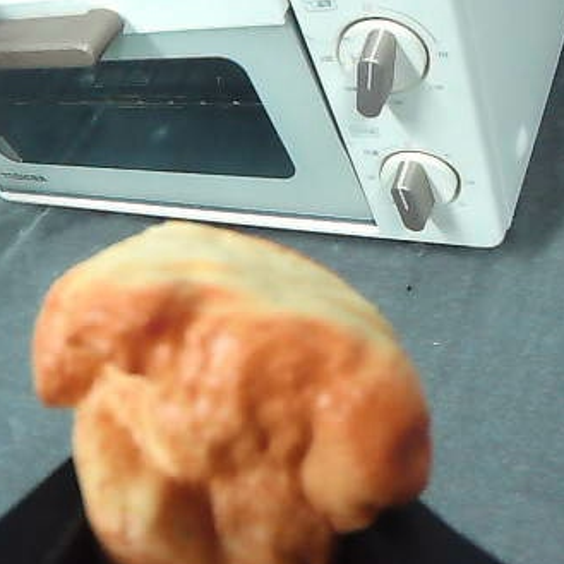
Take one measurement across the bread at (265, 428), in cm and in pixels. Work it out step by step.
True size ≈ 3.9 cm
Edge pixels: (89, 517), (406, 358)
Apparent size = √((406 - 89)² + (517 - 358)²) = 355 px
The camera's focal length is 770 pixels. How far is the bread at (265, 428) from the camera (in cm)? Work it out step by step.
Distance from the camera = focal length · true size / apparent size = 770 · 3.9 / 355 = 8.5 cm
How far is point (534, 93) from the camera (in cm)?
39.2
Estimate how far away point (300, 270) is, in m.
0.10
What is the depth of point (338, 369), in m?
0.08
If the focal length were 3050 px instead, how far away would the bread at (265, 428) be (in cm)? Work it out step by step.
Distance from the camera = focal length · true size / apparent size = 3050 · 3.9 / 355 = 33.5 cm
